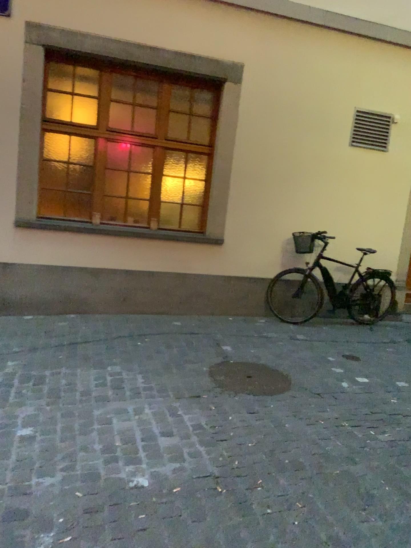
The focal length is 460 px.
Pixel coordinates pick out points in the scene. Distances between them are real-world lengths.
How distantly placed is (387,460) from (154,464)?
4.46ft

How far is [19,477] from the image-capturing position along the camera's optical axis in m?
2.27

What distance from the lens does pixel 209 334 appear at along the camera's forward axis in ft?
16.3

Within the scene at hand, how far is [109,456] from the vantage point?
252cm

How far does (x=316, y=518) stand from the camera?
210 cm

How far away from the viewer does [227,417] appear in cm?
311

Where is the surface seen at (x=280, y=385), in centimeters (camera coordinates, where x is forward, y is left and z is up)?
(376, -62, -97)

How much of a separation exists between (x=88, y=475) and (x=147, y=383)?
129cm

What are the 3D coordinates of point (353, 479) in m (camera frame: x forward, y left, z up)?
(2.43, -0.79, -1.13)

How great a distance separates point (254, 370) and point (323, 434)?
118cm

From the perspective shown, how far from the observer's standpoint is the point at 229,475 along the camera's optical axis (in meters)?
2.40

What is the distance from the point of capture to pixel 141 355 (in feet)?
13.8

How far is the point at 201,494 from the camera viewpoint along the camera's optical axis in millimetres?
2225

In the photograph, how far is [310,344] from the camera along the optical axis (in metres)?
4.96

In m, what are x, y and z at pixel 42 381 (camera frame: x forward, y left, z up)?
(3.48, 1.23, -0.86)

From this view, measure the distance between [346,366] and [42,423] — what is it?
2.83 meters

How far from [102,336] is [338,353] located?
7.98ft
